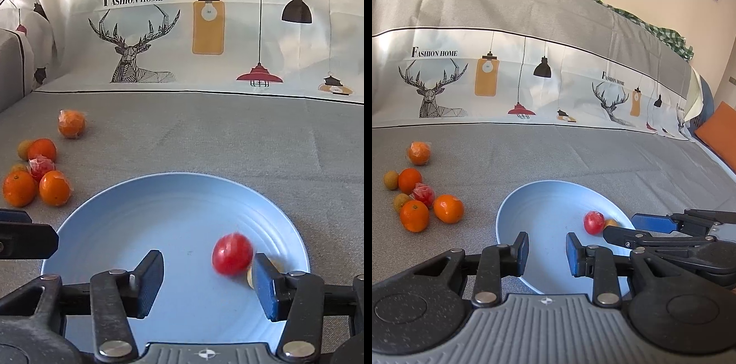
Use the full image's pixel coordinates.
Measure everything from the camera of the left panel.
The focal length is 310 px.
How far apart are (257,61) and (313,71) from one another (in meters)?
0.106

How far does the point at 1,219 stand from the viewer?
6.35 inches

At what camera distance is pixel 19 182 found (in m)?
0.296

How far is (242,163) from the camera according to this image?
0.338 m

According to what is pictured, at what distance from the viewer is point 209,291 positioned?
0.711 feet

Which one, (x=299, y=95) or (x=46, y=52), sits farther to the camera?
(x=46, y=52)

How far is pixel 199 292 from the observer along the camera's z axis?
8.57 inches

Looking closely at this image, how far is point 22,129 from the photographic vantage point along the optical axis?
439mm

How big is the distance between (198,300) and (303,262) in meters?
0.079

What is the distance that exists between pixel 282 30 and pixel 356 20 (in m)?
0.151

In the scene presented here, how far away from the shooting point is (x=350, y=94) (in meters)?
0.451

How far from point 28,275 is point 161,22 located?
0.508 metres

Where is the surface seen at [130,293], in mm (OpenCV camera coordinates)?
(-17, 36, 95)

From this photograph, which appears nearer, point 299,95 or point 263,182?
point 263,182

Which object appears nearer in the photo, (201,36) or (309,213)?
(309,213)

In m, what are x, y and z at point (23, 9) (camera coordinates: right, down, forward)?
(-0.339, -0.357, 0.516)

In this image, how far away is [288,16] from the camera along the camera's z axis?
1.607 feet
